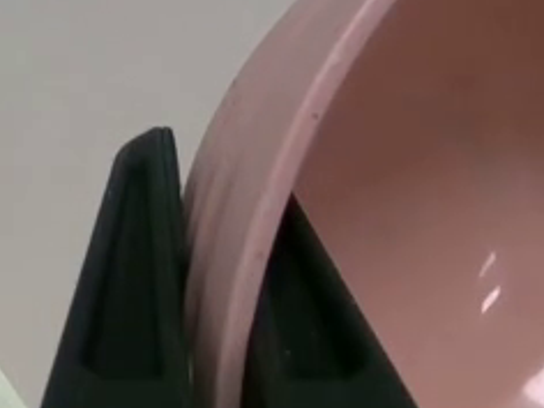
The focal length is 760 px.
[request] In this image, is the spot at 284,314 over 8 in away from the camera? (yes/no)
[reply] No
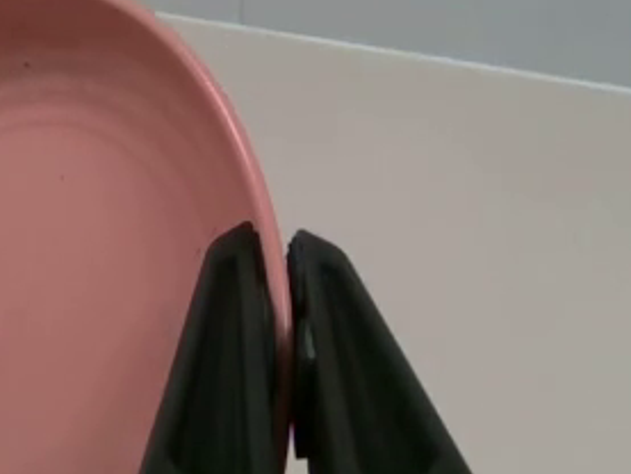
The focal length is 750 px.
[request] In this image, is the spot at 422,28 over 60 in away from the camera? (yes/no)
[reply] No
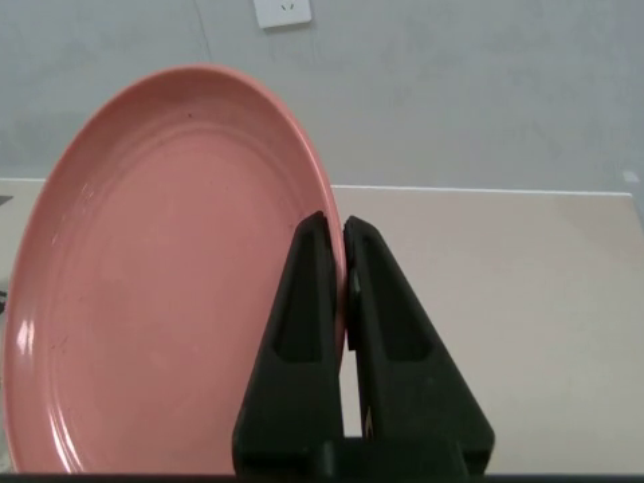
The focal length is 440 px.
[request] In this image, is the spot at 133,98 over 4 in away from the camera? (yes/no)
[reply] Yes
